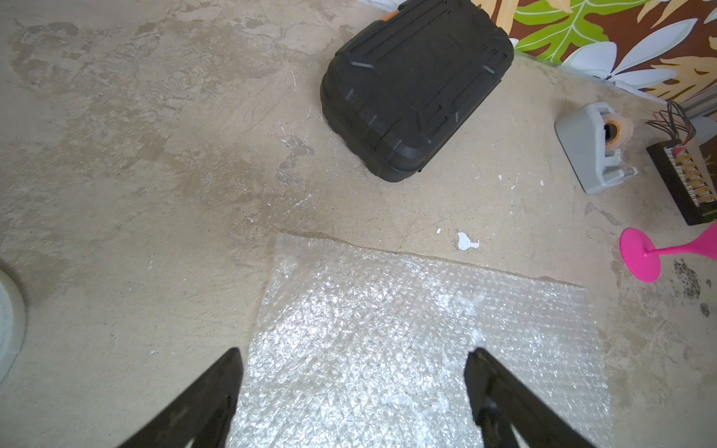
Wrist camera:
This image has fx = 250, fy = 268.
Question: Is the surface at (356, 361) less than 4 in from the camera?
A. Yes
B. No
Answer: B

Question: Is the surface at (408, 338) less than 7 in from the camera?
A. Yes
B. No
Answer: B

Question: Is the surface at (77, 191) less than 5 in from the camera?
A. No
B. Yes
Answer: A

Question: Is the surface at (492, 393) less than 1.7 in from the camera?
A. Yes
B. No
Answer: B

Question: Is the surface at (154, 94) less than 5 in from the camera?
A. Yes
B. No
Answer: B

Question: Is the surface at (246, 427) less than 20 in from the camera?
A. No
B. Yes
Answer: B

